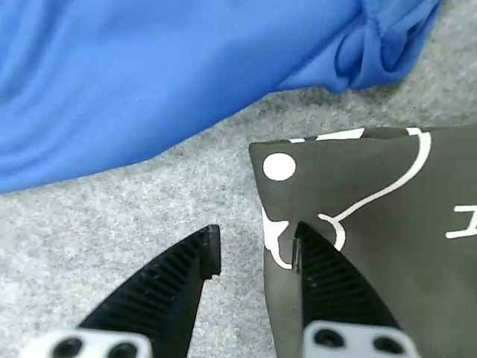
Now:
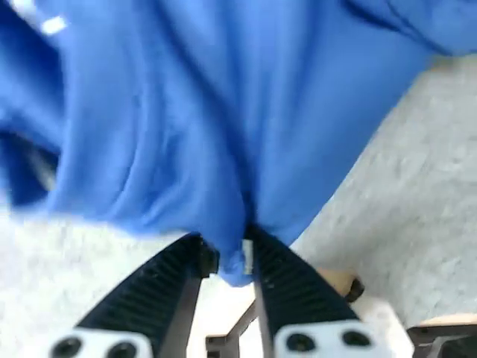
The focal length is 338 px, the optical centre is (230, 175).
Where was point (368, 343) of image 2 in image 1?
on the gripper
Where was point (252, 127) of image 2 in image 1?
hidden
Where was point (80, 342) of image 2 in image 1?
on the gripper
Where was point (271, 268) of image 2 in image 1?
on the gripper
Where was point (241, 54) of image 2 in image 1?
hidden
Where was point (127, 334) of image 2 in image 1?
on the gripper
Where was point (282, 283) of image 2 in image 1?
on the gripper
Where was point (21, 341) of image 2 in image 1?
out of view
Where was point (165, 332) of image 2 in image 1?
on the gripper
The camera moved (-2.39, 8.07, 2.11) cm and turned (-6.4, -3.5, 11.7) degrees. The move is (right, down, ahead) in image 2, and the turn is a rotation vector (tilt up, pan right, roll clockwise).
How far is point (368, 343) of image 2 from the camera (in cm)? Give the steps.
In image 1: it moves with the camera, so can't triangulate
Depth ≈ 7.4 cm
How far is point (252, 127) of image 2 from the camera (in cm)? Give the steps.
In image 1: hidden, so can't triangulate
Depth ≈ 13.6 cm
